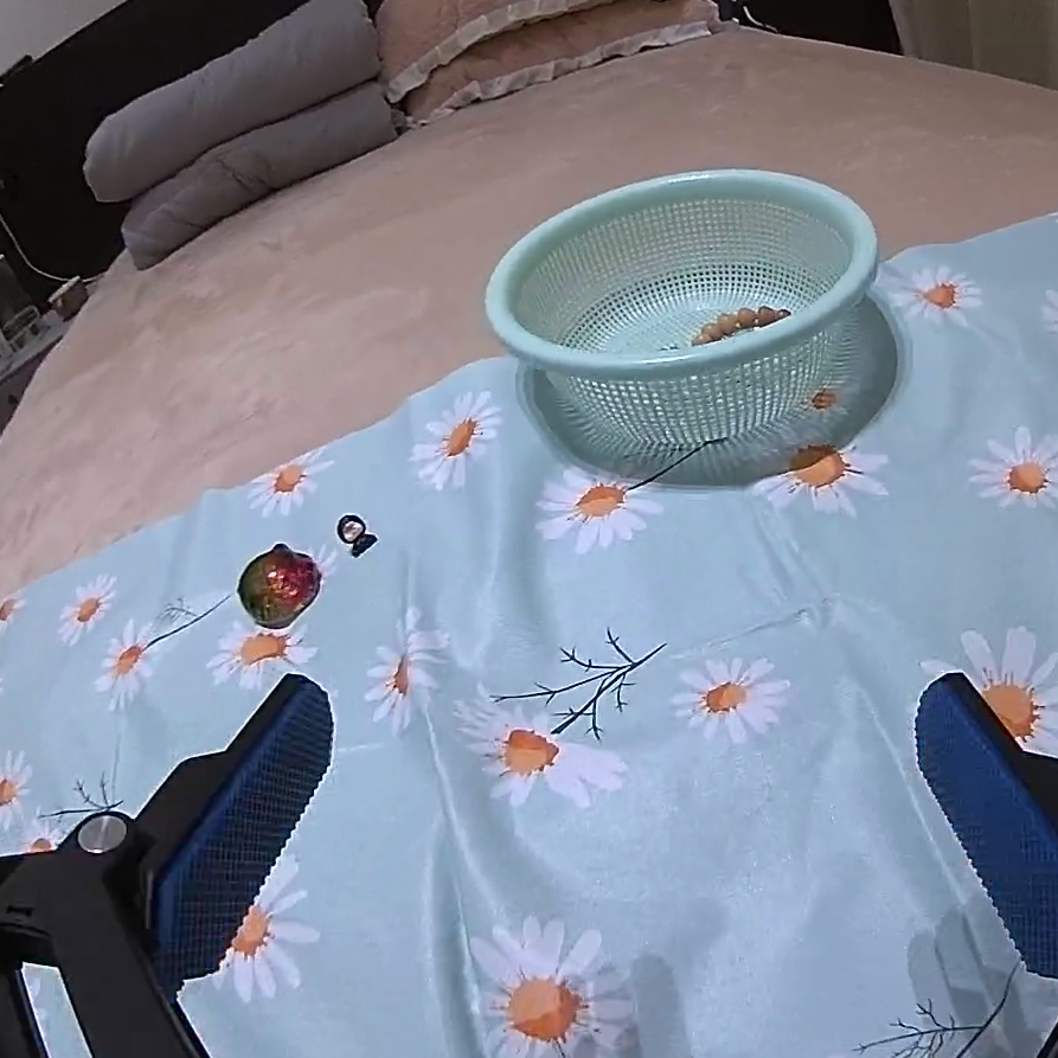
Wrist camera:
<question>How far from the camera would you say the daisy-print cloth is?
[1] 387 mm
[2] 208 mm</question>
<answer>[2]</answer>
<question>How much is the distance from the basket seen at (606, 295) to the daisy-print cloth seen at (624, 889)?
[1] 234 mm
[2] 358 mm
[3] 545 mm</question>
<answer>[2]</answer>
<question>Give me the width of the basket, please.
[1] 177 mm
[2] 293 mm</question>
<answer>[1]</answer>
<question>depth of the basket
[1] 464 mm
[2] 651 mm
[3] 330 mm
[4] 913 mm</question>
<answer>[1]</answer>
